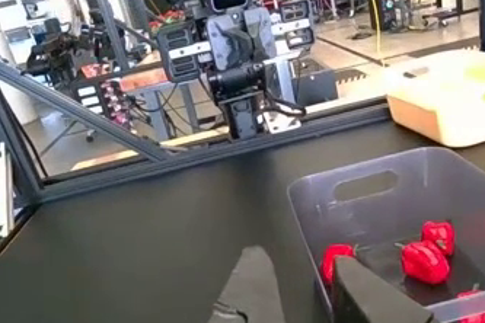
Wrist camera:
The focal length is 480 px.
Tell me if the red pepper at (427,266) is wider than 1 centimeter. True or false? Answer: True
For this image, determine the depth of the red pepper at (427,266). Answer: 13.9 inches
